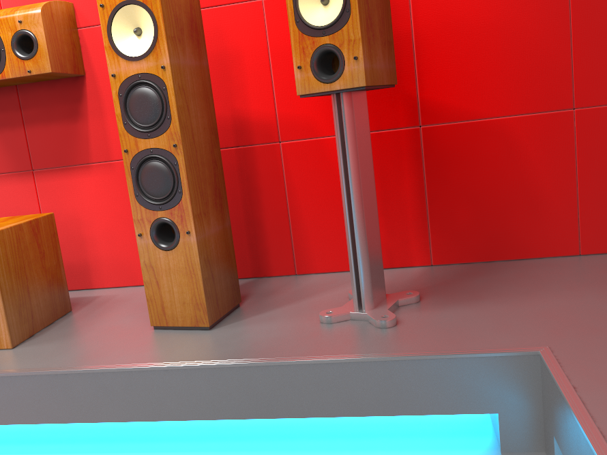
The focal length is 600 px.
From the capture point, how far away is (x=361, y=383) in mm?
1474

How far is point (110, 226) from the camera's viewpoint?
236cm

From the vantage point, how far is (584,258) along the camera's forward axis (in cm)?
206

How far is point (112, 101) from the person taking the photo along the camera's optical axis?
2251 mm

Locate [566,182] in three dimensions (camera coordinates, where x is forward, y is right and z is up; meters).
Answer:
(2.06, 0.89, 0.15)

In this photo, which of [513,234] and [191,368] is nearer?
[191,368]

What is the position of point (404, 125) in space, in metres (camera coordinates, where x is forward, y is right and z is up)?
(2.11, 0.35, 0.36)

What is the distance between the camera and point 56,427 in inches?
72.1

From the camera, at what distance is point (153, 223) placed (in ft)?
5.77

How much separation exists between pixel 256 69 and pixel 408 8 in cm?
56

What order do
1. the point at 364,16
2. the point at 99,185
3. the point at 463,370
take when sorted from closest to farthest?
the point at 463,370 → the point at 364,16 → the point at 99,185

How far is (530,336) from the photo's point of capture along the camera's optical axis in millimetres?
1480

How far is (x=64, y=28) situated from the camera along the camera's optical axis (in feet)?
6.97

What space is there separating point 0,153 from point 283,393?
1.60m

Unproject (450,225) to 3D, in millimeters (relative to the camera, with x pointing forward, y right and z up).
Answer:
(2151, 520, 8)

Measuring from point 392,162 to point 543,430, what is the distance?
3.37ft

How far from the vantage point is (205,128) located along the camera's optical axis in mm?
1810

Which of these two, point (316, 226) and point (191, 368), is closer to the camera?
point (191, 368)

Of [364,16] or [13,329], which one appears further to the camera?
[13,329]

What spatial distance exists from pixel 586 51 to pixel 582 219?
55 cm

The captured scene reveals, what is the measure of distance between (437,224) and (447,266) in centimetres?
15

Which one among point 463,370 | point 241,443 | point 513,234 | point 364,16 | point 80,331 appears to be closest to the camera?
point 463,370

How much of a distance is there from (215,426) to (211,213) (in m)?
0.62
